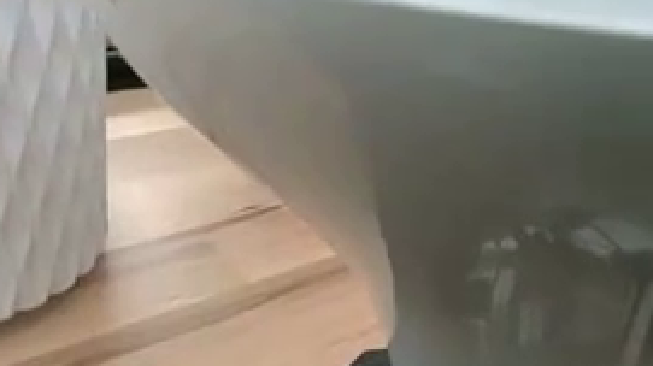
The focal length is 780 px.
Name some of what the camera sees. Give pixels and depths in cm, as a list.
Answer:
- lightbulb (622, 102): 5.1 cm

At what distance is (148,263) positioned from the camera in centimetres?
30.1

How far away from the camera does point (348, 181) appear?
6.5 cm

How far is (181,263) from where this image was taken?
30.3 cm

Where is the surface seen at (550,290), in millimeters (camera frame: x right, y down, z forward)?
(19, 9, 63)

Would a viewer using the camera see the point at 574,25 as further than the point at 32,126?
No

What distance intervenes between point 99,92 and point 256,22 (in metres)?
0.214

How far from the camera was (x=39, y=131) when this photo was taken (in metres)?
0.237

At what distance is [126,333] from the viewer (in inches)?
10.39

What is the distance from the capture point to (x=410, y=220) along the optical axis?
64 millimetres

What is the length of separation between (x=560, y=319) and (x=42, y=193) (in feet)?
0.681

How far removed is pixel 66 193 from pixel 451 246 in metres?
0.210

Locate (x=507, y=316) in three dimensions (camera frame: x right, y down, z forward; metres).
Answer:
(0.016, 0.012, 0.067)

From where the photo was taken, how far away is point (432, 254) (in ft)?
0.217

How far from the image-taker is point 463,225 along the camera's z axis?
0.062 metres

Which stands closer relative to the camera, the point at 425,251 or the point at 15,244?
the point at 425,251

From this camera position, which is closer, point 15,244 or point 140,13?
point 140,13
